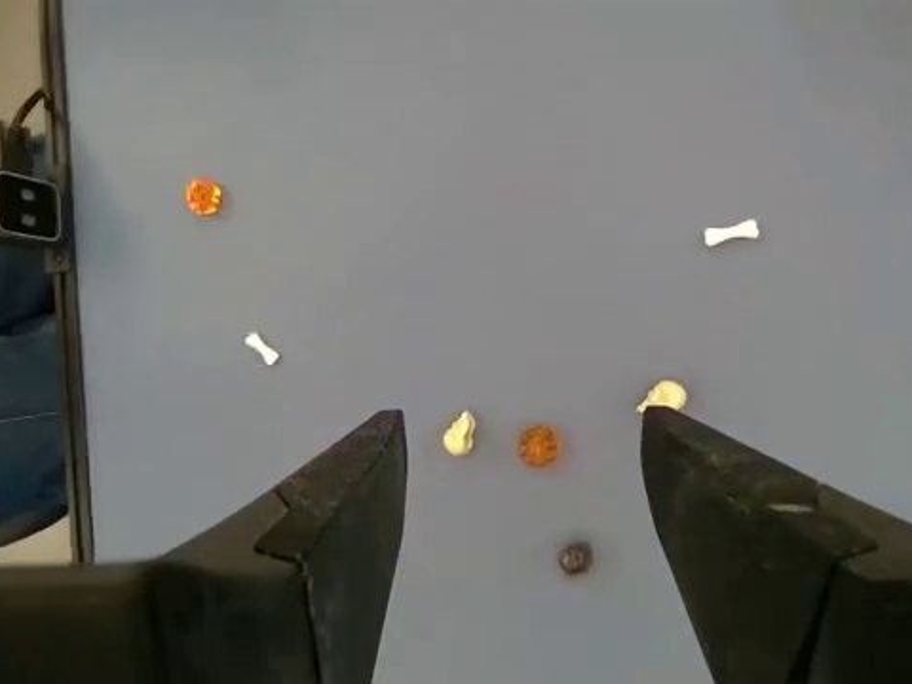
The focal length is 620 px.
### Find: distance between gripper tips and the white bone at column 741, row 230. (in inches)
9.6

